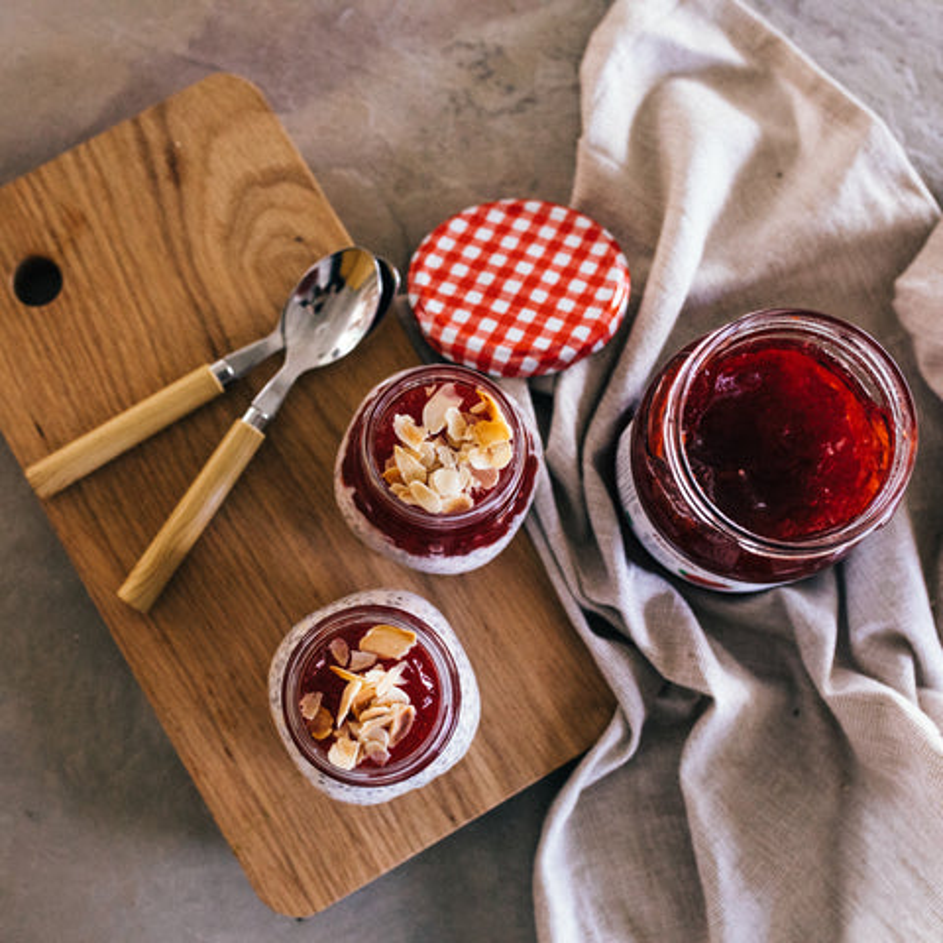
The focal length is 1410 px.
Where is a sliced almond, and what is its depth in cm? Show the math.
Position in the image: (388, 641)
Endpoints: (358, 643), (415, 639)
Apparent span = sqrt((415 - 358)^2 + (643 - 639)^2) = 57 px
Real span ≈ 1.9 cm
Depth = focal length * real span / apparent span = 1410 * 1.9 / 57 = 47.0 cm
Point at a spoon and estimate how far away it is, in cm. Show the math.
Position in the image: (171, 403)
Endpoints: (34, 486), (391, 266)
Apparent span = sqrt((391 - 34)^2 + (486 - 266)^2) = 419 px
Real span ≈ 14.9 cm
Depth = focal length * real span / apparent span = 1410 * 14.9 / 419 = 50.1 cm
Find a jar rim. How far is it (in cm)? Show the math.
Position in the image: (849, 356)
Endpoints: (759, 309), (845, 545)
Apparent span = sqrt((845 - 759)^2 + (545 - 309)^2) = 251 px
Real span ≈ 8.2 cm
Depth = focal length * real span / apparent span = 1410 * 8.2 / 251 = 46.1 cm
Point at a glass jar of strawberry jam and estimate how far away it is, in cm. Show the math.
Position in the image: (769, 450)
Endpoints: (643, 541), (894, 364)
Apparent span = sqrt((894 - 643)^2 + (541 - 364)^2) = 307 px
Real span ≈ 10.2 cm
Depth = focal length * real span / apparent span = 1410 * 10.2 / 307 = 46.8 cm
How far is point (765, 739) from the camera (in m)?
0.511
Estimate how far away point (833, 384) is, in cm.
46.9
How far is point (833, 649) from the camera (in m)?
0.499
